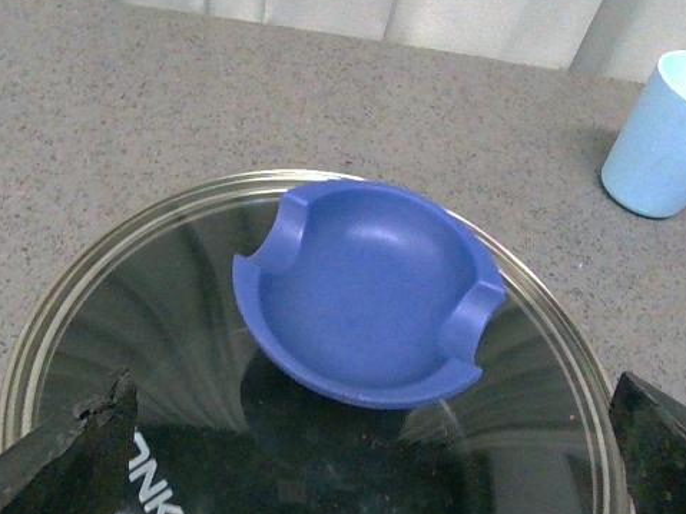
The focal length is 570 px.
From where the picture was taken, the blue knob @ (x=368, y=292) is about 0.14 metres away.
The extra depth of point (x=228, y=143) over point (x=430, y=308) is 0.21 metres.
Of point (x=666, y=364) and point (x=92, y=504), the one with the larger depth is point (x=666, y=364).
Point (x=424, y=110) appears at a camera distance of 0.42 metres.
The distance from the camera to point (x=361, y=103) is 0.41 metres.
